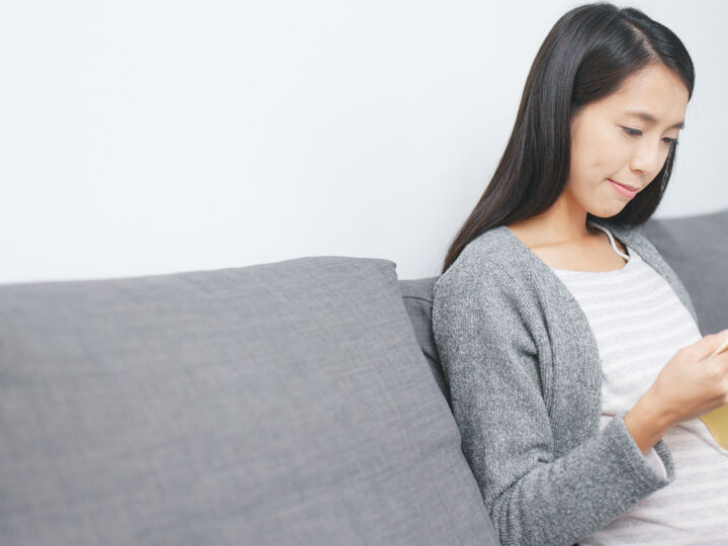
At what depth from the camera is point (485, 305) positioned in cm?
96

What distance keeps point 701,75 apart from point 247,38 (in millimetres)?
1317

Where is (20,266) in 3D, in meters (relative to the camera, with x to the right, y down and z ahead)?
(-0.36, -0.01, 0.88)

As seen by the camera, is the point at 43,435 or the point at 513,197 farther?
the point at 513,197

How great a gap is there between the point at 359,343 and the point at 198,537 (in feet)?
0.87

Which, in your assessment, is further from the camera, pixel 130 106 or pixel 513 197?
pixel 513 197

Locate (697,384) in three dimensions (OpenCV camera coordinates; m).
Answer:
(0.35, 0.12, 0.82)

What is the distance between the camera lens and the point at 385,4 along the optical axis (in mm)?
1222

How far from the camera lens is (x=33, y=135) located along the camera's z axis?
0.87 metres

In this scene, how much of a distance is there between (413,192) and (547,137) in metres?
0.29

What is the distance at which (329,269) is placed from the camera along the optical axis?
0.89 meters

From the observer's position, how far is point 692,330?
1.10 m

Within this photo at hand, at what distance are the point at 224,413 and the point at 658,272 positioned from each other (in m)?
0.81

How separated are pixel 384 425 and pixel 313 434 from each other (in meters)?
0.09

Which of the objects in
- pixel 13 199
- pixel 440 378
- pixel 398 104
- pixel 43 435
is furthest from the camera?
pixel 398 104

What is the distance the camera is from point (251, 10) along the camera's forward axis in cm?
106

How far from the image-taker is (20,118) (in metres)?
0.86

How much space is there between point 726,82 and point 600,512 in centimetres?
156

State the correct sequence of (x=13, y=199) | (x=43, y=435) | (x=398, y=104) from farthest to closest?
(x=398, y=104) → (x=13, y=199) → (x=43, y=435)

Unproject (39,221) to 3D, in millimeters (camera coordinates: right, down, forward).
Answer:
(-345, -55, 886)

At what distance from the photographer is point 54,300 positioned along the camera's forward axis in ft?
2.18

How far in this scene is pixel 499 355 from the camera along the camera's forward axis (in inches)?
36.7

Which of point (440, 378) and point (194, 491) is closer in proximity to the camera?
point (194, 491)
